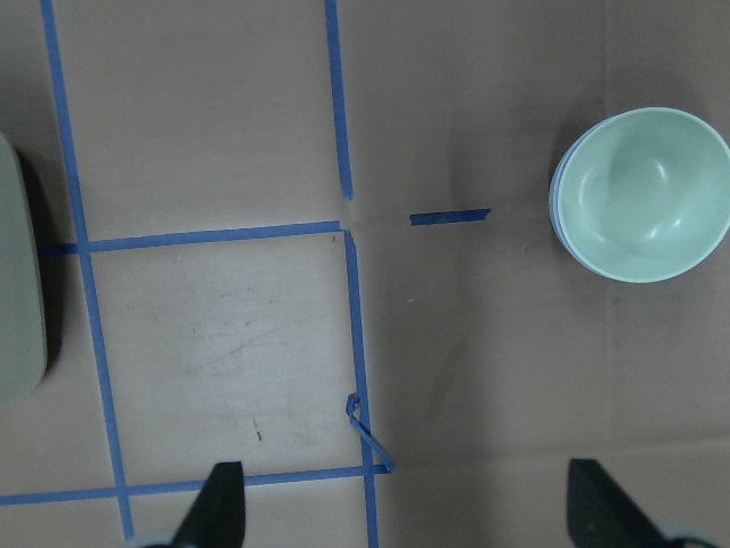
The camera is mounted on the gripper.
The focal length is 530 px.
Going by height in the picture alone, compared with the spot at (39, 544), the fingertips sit higher.
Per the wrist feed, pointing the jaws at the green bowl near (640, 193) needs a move up.
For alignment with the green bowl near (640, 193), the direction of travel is right.
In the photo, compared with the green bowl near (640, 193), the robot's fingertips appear lower.
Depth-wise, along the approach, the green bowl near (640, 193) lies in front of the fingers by 321 millimeters.
